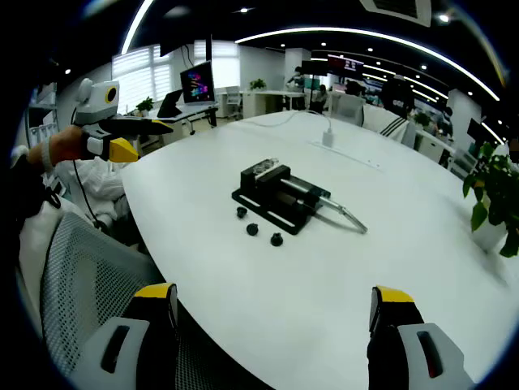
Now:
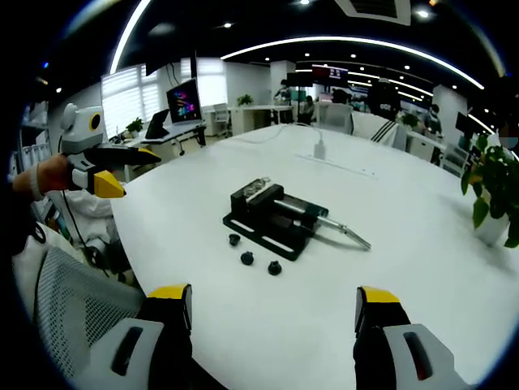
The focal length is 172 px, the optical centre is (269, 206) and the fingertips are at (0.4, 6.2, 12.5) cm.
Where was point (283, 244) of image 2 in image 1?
[286, 220]
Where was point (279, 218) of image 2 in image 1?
[284, 195]
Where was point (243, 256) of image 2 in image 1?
[249, 227]
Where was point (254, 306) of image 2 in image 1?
[255, 273]
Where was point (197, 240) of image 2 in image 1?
[206, 212]
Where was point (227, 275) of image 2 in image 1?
[232, 244]
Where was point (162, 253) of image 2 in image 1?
[171, 223]
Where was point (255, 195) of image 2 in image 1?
[263, 173]
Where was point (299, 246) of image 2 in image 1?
[301, 222]
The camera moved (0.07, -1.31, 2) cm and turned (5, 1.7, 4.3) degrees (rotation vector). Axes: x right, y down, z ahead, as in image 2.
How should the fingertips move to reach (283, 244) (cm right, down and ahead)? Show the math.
In image 1: (286, 220)
Lens distortion: too large to triangulate
Depth: about 25.6 cm
Right of the camera: about 2.2 cm
Down from the camera: about 5.8 cm
From the fingertips = (right, down, depth) - fingertips = (2.2, 5.8, 25.6) - (0.4, 6.2, 12.5) = (1.8, -0.4, 13.1) cm
Between the fingers? no
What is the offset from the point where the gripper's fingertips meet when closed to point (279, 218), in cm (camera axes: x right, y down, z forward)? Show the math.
In image 1: (284, 195)
Lens distortion: small
Without the rotation = (284, 195) rotated by (-5, -1.7, -4.3) degrees = (279, 209)
Shift in y = 209 - 218 = -9 px, too small to triangulate
Depth: about 27.0 cm
Right of the camera = (x - centre x) * depth / focal length = (279 - 269) * 27.0 / 172 = 1.6 cm
Down from the camera = (y - centre y) * depth / focal length = (218 - 206) * 27.0 / 172 = 1.9 cm
From the fingertips = (right, down, depth) - fingertips = (1.6, 1.9, 27.0) - (0.4, 6.2, 12.5) = (1.2, -4.3, 14.5) cm
Between the fingers? no
